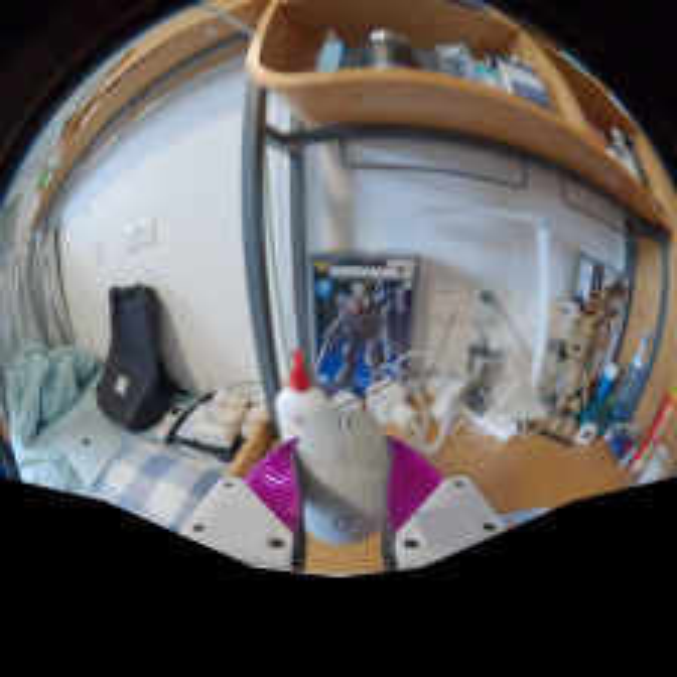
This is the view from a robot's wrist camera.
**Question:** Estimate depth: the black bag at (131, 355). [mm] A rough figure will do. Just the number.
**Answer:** 701

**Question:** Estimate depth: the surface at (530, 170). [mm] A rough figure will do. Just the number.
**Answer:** 351

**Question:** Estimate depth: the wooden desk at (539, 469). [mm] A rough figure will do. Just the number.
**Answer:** 324

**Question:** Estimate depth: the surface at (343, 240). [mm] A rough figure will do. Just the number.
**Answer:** 512

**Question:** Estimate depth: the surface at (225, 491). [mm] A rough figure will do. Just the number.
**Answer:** 85

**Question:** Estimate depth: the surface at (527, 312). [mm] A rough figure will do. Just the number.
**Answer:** 484

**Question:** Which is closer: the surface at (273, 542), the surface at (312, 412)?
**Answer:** surface at (273, 542)

